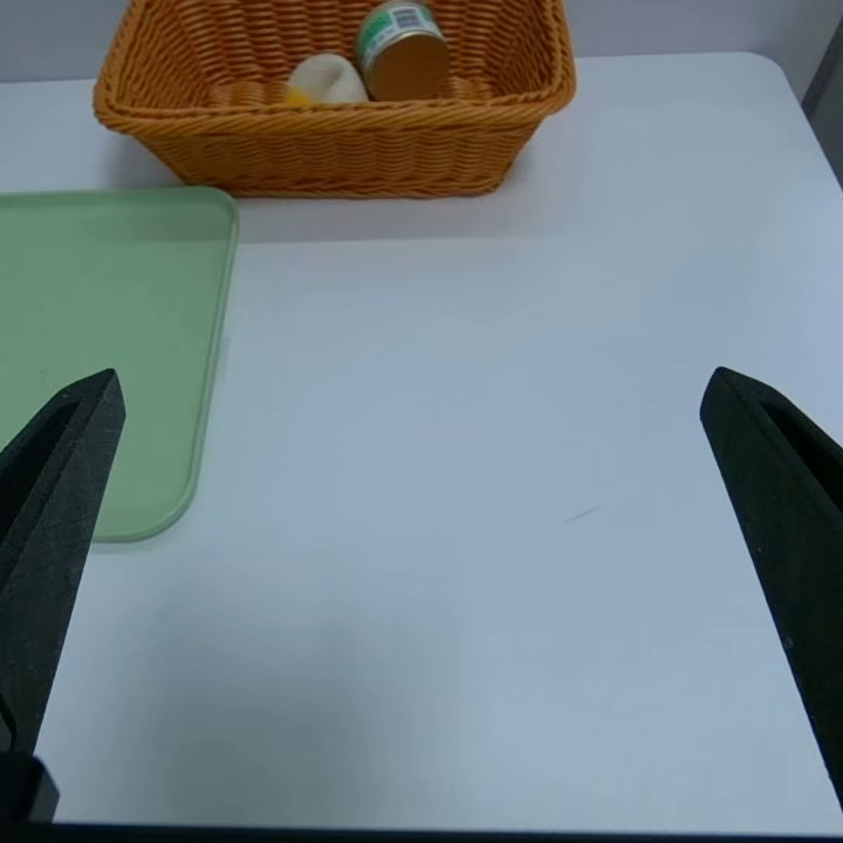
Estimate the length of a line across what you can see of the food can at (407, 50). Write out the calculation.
Actual size ≈ 6.3 cm
Endpoints: (356, 50), (447, 50)
Size in the image = 447 − 356 = 91 px
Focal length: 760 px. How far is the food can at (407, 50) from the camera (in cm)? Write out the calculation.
Distance from the camera = focal length × actual size / size in the image = 760 × 6.3 / 91 = 52.6 cm
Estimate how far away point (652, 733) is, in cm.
32.1
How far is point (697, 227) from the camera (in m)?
0.489
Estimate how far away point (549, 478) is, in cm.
39.4
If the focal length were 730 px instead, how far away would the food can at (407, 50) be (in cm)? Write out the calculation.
Distance from the camera = focal length × actual size / size in the image = 730 × 6.3 / 91 = 50.5 cm
